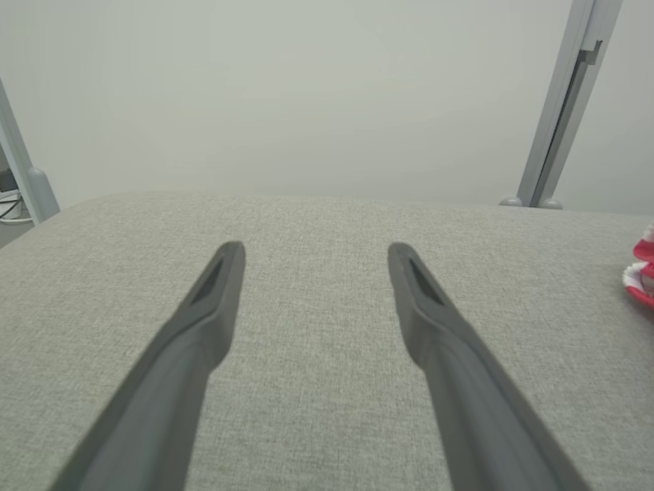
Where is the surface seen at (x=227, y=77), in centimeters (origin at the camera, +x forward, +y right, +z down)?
(62.9, -17.0, -29.0)

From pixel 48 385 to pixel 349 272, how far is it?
0.641ft

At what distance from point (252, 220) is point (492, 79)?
0.46 meters

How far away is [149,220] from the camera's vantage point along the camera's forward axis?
36.7 centimetres

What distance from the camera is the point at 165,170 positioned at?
754 mm

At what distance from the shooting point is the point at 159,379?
0.06m

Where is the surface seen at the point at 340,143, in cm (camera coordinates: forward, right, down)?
(66.7, 2.5, -18.4)

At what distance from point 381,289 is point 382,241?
0.07 meters

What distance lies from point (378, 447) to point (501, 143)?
588mm

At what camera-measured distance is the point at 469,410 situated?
0.06 m

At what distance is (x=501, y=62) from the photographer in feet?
1.82

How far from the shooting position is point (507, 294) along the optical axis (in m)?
0.26

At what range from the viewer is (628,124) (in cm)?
58.2

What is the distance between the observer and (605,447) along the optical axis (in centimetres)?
17.1

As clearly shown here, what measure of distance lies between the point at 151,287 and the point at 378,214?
20.7 centimetres

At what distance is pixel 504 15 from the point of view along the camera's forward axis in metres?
0.52

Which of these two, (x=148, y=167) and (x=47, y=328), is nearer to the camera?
(x=47, y=328)

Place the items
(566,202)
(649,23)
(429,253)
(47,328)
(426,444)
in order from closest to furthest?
1. (426,444)
2. (47,328)
3. (429,253)
4. (649,23)
5. (566,202)

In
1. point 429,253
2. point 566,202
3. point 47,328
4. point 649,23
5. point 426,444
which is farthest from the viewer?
point 566,202

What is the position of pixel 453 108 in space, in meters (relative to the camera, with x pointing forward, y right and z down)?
(0.603, 0.208, -0.226)

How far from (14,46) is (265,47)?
18.95 inches

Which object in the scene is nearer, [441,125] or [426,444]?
[426,444]

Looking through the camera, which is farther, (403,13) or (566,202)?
(566,202)
